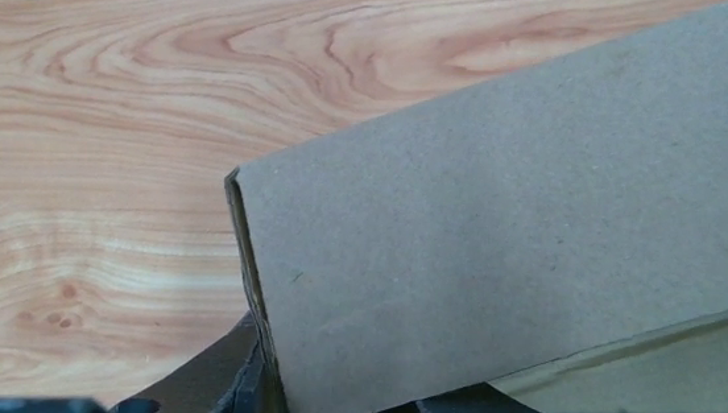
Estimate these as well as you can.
Input: The point at column 36, row 185 is how far from the camera (m)?
Output: 0.21 meters
Input: What distance separates the point at column 424, row 123 from the camera (m)?
Output: 0.10 meters
Input: Find the distance between the point at column 103, row 301 and the camera. In m, please.
Output: 0.19 meters
Input: Is the point at column 284, row 20 less than 0.1 meters from the camera? True or false?
Output: false
Input: Which one is closer to the lens, the point at column 561, row 118 or the point at column 239, row 62, in this image?
Output: the point at column 561, row 118
Input: Let me know whether the point at column 102, row 38 is farther from the camera than 0.09 meters. True or false?
Output: true
Input: I'd like to know the distance between the point at column 36, row 185 and the point at column 102, row 38. In m, please.
Output: 0.06 meters
Input: What is the distance between the point at column 239, row 62 and the point at column 103, row 301, measured point to point (m)?
Output: 0.10 meters
